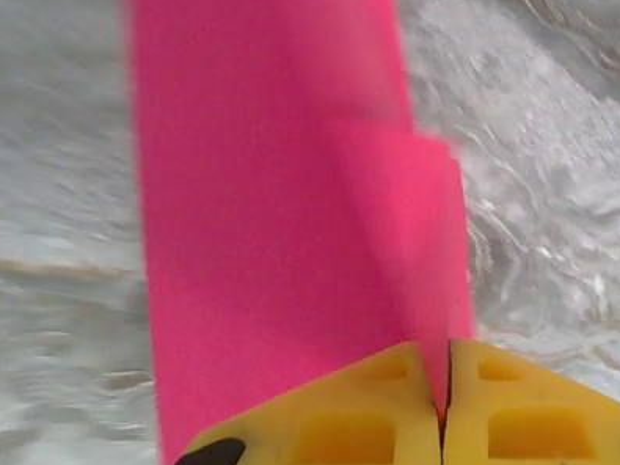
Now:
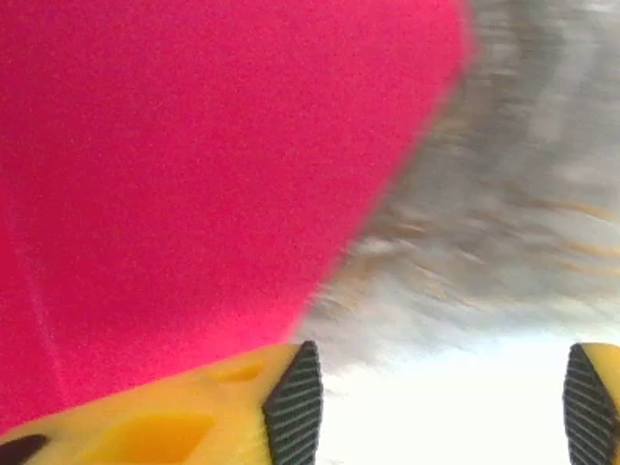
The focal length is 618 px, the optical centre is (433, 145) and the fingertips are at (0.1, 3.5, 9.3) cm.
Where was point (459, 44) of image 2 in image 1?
[472, 258]
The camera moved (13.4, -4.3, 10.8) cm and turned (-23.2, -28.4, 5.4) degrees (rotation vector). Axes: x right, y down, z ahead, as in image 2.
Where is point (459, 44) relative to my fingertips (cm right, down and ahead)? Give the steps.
Same point in image 1: (472, 258)
Lens distortion: small
Without the rotation = (472, 258) rotated by (23.2, 28.4, -5.4) degrees = (826, -26)
Shift in x = 826 - 459 = 367 px
Pixels from centre = 826 - 433 = 393 px
Depth = (focal length * move right - pixels from centre * move ahead) / shift = (618 * 13.4 - 393 * 10.8) / 367 = (8281.2 - 4244.4) / 367 = 4036.8 / 367 = 11.0 cm
Right of the camera = (x - centre x) * depth / focal length = (459 - 433) * 11.0 / 618 = 0.5 cm
Down from the camera = (y - centre y) * depth / focal length = (44 - 145) * 11.0 / 618 = -1.8 cm
Offset = (right, down, depth) - fingertips = (0.5, -1.8, 11.0) - (0.1, 3.5, 9.3) = (0.4, -5.3, 1.7) cm
Is that point where the fingertips would close? no
